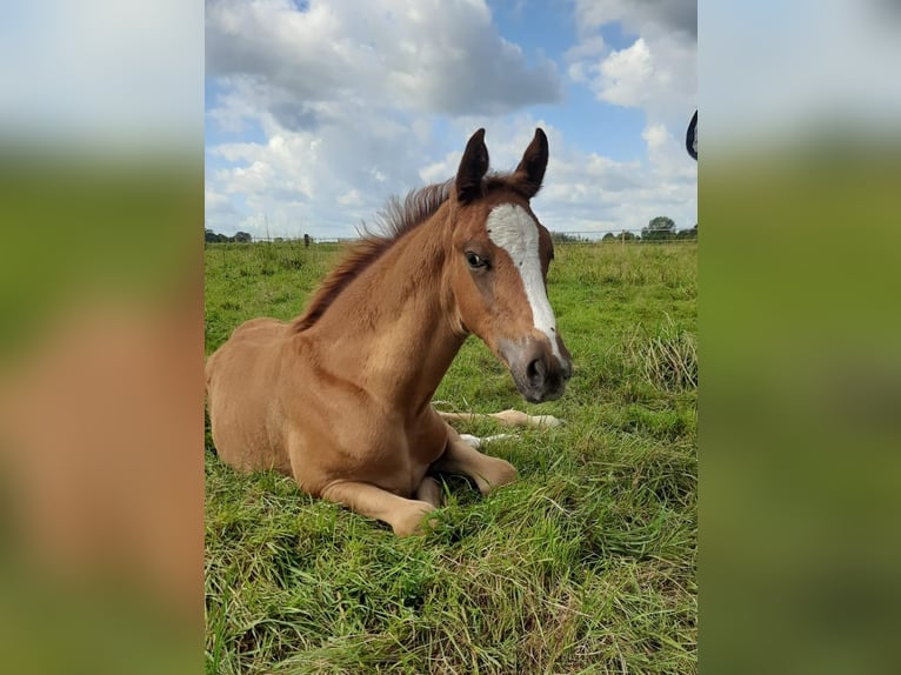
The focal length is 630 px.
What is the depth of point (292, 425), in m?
1.39
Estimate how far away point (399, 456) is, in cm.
133.2
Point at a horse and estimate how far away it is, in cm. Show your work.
Pixel: (399, 347)
Opposite edges: (279, 470), (547, 142)
Apparent span = sqrt((547 - 279)**2 + (470 - 142)**2) = 424 px
Physical span ~ 88.0 cm
Distance from the camera = focal length * physical span / apparent span = 630 * 88.0 / 424 = 130.8 cm
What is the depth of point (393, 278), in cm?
132.5
